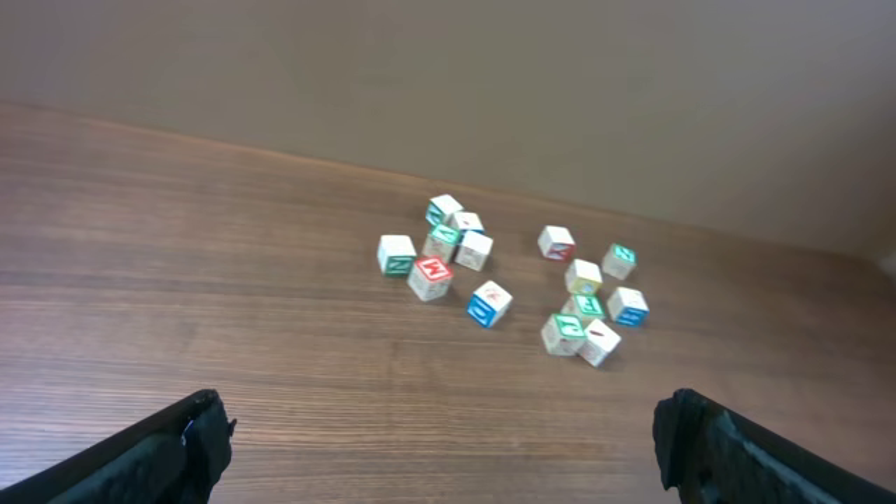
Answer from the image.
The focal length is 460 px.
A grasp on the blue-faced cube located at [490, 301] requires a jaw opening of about 3.4 centimetres.
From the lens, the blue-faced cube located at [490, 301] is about 44.4 centimetres away.
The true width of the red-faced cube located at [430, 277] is 4.3 centimetres.
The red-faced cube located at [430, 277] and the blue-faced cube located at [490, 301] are 6.3 centimetres apart.
